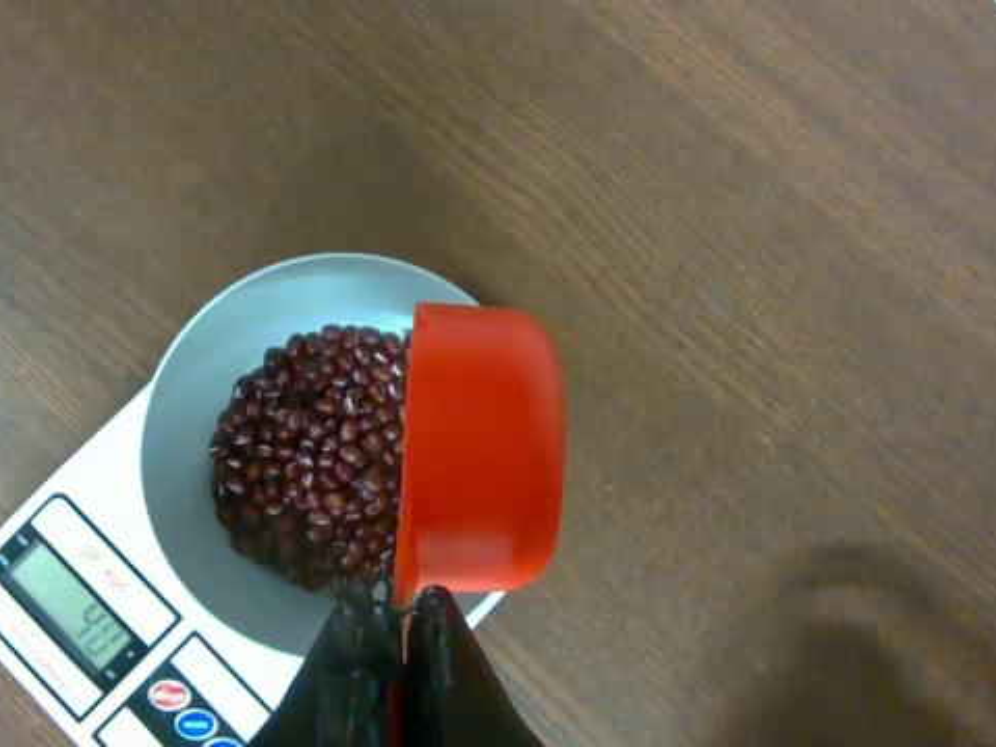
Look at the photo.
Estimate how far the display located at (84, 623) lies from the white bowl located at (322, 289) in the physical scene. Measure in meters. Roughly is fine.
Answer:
about 0.16 meters
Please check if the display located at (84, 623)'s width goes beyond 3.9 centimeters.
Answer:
no
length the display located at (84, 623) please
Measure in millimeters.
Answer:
about 51 millimeters
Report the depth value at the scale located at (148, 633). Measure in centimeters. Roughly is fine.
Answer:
about 25 centimeters
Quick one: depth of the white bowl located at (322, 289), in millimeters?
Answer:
about 219 millimeters
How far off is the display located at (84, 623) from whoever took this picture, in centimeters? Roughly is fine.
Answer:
about 25 centimeters
